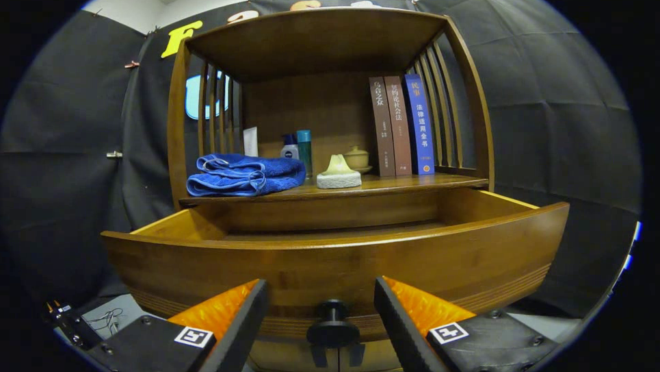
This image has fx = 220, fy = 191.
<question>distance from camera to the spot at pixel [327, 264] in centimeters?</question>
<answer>15.2</answer>
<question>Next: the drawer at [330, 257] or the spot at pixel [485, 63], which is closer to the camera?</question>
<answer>drawer at [330, 257]</answer>
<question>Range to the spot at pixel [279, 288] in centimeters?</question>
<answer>15.3</answer>
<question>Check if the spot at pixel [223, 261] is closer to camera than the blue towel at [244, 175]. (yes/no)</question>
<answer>Yes</answer>
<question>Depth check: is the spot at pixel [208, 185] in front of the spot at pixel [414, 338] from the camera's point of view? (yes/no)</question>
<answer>No</answer>
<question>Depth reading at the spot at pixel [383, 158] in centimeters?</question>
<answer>49.5</answer>
